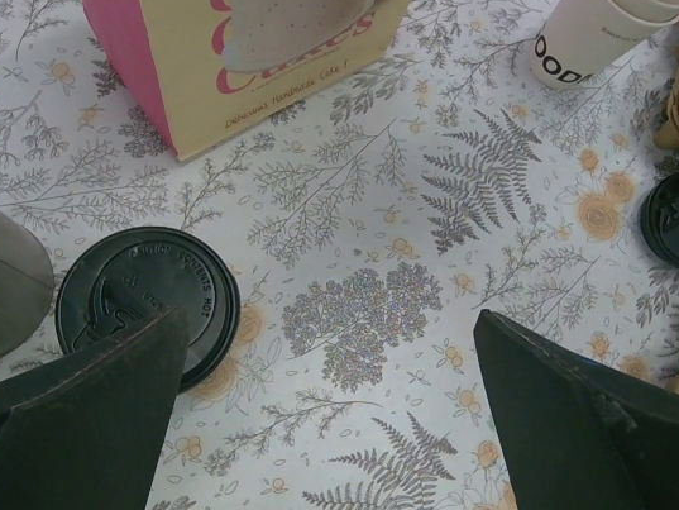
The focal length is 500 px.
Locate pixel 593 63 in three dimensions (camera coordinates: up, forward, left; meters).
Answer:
(0.167, 0.432, -0.222)

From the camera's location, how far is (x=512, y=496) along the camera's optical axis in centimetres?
37.5

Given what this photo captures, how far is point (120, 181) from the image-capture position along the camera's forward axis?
1.229 feet

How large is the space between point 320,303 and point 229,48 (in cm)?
18.9

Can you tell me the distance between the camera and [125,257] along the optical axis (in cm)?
24.9

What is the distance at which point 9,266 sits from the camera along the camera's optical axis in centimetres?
27.8

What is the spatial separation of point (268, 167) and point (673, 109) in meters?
0.364

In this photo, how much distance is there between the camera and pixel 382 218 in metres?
0.411

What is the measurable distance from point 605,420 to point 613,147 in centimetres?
47.4

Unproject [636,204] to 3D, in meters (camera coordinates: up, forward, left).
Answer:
(0.048, 0.467, -0.281)

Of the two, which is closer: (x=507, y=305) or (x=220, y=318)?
(x=220, y=318)

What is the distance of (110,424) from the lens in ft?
0.328

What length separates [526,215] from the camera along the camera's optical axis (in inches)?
17.30

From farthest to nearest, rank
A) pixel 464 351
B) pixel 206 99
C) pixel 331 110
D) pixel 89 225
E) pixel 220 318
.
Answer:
pixel 331 110 → pixel 464 351 → pixel 89 225 → pixel 206 99 → pixel 220 318

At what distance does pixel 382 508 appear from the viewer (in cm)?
35.4

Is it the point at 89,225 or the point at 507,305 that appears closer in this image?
the point at 89,225

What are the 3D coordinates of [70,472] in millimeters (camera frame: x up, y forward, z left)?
(-38, 85, 47)

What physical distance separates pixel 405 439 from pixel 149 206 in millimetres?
261

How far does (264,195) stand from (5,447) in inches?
13.21

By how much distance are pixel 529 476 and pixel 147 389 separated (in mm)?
92

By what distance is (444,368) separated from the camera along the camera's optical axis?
0.390 metres

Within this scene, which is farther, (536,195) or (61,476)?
(536,195)

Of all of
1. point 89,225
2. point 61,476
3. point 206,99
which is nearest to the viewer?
point 61,476
